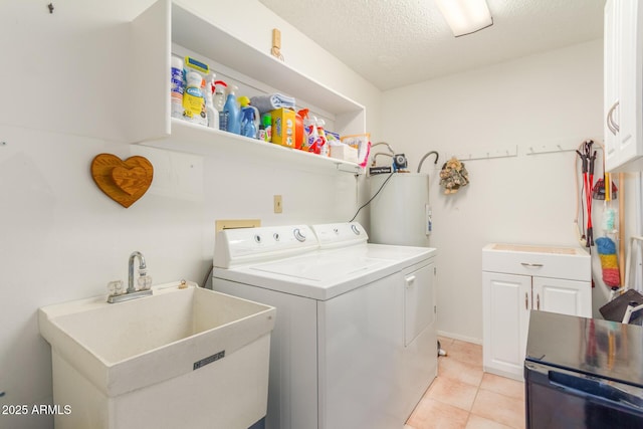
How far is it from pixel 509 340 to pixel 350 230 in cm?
133

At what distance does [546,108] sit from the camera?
7.86 ft

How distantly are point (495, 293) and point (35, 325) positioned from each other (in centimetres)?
249

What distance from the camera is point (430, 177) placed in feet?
9.46

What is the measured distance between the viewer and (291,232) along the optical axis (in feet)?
5.87

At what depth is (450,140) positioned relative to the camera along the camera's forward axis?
278 cm

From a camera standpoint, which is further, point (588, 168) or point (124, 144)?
point (588, 168)

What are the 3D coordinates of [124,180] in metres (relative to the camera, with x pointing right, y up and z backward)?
(-0.76, 0.13, -1.19)

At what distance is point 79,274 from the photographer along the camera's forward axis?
112cm

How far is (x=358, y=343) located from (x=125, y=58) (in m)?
1.47

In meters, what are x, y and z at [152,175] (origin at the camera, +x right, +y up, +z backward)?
(-0.71, 0.16, -1.29)

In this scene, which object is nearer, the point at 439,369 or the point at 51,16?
the point at 51,16

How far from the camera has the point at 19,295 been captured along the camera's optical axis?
99 centimetres

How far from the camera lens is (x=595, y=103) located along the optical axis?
87.5 inches

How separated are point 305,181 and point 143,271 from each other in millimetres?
1209

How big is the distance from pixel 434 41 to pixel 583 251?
1796mm

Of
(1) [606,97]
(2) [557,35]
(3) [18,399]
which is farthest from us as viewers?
(2) [557,35]

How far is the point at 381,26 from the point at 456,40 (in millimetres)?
602

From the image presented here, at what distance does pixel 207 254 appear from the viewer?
1522mm

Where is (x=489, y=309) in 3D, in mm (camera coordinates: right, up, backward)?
(1203, -682, -2213)

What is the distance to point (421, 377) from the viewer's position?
6.21 feet

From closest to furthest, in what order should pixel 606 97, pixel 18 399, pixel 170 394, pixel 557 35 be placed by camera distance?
pixel 170 394, pixel 18 399, pixel 606 97, pixel 557 35

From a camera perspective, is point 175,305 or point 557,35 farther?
point 557,35
